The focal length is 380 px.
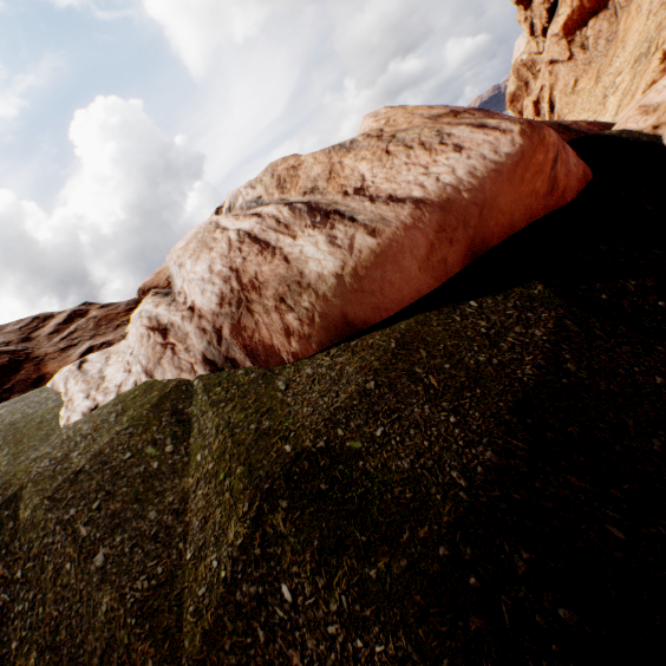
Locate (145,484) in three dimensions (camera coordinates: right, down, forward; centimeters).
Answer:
(-164, 133, 328)

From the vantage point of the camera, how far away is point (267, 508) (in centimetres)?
269

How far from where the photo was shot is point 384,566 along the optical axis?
92.3 inches

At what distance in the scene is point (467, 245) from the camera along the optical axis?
427 cm

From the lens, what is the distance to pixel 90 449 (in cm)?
366

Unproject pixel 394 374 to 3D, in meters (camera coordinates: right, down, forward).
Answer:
(0.56, 0.38, 3.37)

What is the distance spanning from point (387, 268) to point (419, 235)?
0.56m

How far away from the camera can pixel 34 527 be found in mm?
3213

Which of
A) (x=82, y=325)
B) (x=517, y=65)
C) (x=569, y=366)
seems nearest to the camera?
(x=569, y=366)

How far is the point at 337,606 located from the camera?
228cm

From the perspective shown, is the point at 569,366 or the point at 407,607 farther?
the point at 569,366

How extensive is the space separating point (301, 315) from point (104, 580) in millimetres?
2756

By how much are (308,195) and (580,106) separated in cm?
3561

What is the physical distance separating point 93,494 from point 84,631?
3.35 ft

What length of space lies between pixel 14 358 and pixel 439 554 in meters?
7.68

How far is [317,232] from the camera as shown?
4.66m

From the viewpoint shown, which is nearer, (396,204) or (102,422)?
(102,422)

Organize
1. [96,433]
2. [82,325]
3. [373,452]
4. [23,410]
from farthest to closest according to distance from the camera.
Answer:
1. [82,325]
2. [23,410]
3. [96,433]
4. [373,452]

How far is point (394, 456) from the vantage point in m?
2.83

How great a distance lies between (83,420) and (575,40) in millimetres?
41845

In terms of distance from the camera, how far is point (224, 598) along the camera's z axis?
245 centimetres

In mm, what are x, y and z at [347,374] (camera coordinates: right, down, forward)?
(141, 389, 3482)

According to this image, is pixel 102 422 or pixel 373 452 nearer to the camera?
pixel 373 452
